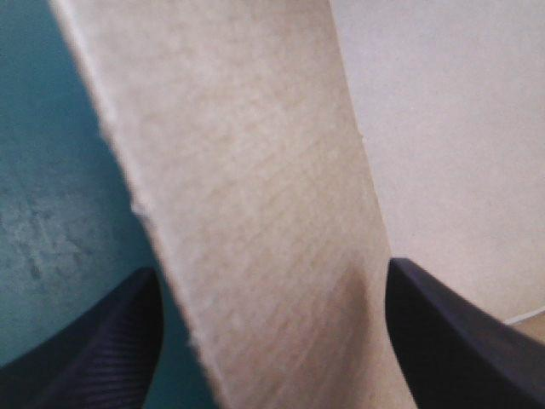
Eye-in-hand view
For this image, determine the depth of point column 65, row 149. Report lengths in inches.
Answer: 6.7 inches.
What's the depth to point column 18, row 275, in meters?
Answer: 0.178 meters.
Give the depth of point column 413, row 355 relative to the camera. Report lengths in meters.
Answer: 0.102 meters.
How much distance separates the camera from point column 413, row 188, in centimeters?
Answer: 19.1 centimeters.
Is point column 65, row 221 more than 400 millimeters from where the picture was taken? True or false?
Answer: False.
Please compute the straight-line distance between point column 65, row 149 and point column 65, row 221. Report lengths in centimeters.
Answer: 3.0 centimeters.
